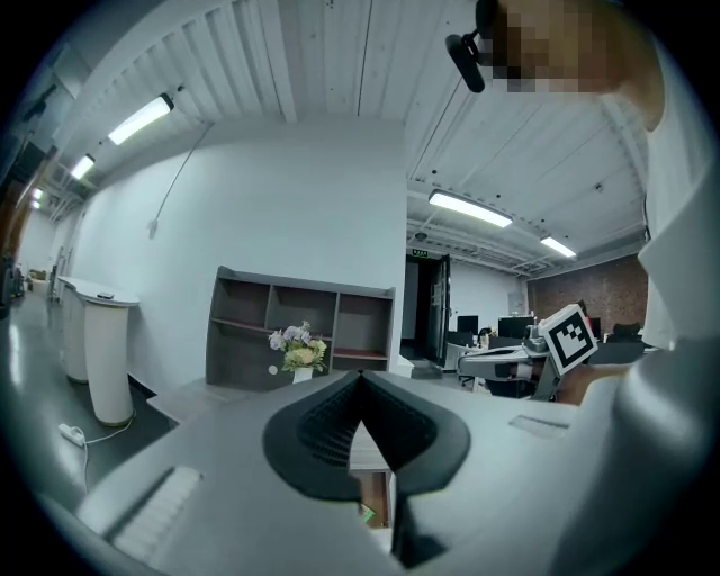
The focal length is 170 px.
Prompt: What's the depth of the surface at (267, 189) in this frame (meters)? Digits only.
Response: 0.925

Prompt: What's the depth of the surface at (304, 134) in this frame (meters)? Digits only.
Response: 1.034

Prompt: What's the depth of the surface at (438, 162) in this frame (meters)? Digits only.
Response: 1.533

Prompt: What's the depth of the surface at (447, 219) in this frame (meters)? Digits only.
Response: 2.506

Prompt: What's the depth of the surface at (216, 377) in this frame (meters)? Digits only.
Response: 0.660

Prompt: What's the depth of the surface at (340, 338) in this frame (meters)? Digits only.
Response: 0.818

